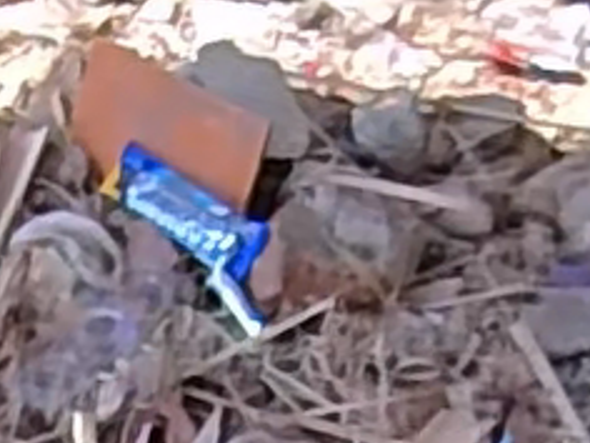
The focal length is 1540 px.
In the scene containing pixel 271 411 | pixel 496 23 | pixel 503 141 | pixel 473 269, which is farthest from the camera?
pixel 496 23

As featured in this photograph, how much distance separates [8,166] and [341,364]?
0.313m

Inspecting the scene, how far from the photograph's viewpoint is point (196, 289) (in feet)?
3.733

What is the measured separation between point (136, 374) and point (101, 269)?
10.8 centimetres

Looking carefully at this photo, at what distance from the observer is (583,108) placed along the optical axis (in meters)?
1.366

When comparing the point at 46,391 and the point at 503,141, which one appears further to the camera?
the point at 503,141

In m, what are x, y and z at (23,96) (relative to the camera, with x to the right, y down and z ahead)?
(-0.236, -0.109, 1.329)

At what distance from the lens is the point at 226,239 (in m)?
1.129

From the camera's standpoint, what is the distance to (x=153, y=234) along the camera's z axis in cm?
116.1

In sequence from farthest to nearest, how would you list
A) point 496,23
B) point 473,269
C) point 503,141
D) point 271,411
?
point 496,23, point 503,141, point 473,269, point 271,411

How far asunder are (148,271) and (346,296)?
0.149 m

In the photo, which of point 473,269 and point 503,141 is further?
point 503,141

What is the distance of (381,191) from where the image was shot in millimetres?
1172

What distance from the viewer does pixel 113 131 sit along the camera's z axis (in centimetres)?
123.1

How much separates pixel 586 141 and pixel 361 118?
0.198 m

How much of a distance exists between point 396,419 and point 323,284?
0.386 ft

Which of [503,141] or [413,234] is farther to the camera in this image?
[503,141]

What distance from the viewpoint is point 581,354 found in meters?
1.093

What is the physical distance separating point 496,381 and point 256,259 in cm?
18.9

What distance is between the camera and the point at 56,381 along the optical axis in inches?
42.83

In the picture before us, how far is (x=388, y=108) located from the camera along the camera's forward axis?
128.6cm

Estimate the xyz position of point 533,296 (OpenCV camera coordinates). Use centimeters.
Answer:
(17.5, 5.5, 114.4)

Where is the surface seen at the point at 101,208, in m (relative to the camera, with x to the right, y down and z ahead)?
(-0.151, -0.010, 1.194)
